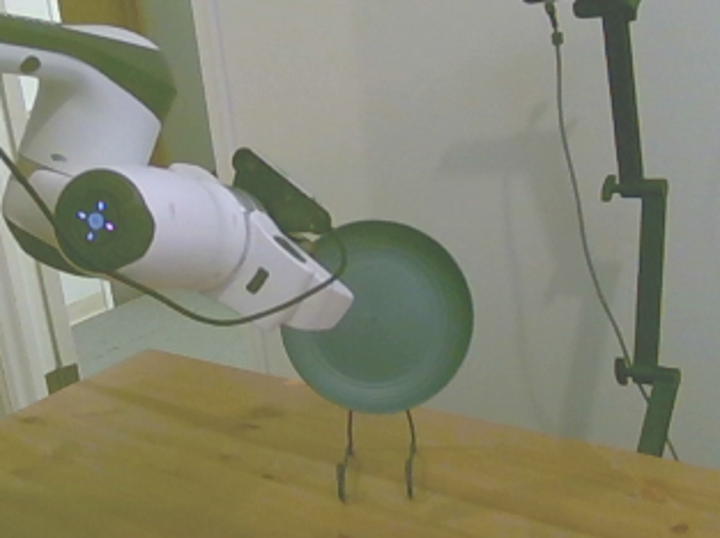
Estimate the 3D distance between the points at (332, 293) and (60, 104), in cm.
25.8
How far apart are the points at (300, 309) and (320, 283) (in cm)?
2.7
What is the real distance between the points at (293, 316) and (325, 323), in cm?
4.2
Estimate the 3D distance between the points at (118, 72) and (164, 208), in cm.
11.9
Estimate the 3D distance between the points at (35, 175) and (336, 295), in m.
0.26
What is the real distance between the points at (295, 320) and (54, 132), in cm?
23.9
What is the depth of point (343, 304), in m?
0.76
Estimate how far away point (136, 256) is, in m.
0.59
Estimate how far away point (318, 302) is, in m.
0.72
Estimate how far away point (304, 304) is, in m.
0.72
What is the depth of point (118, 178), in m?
0.59
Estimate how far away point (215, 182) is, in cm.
69.1
